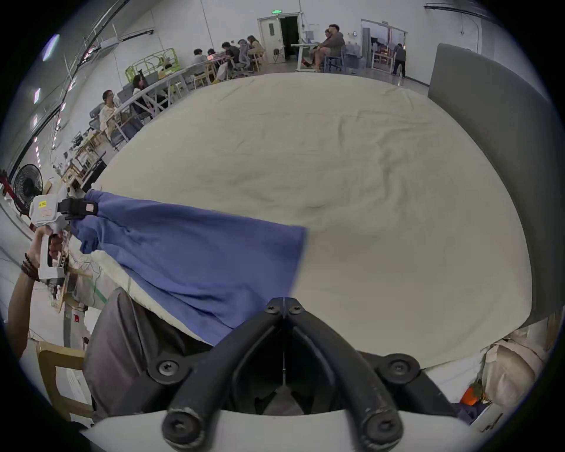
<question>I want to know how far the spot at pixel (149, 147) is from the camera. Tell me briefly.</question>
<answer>From the lens, the spot at pixel (149, 147) is about 50.4 centimeters away.</answer>
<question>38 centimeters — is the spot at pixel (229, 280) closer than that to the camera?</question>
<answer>Yes.</answer>
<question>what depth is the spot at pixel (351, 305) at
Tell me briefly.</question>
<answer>The camera is separated from the spot at pixel (351, 305) by 18.2 centimeters.</answer>
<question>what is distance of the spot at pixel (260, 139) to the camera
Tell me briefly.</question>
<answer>The camera sees the spot at pixel (260, 139) at a depth of 37.5 centimeters.</answer>
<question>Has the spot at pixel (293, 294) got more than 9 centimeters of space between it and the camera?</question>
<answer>Yes.</answer>
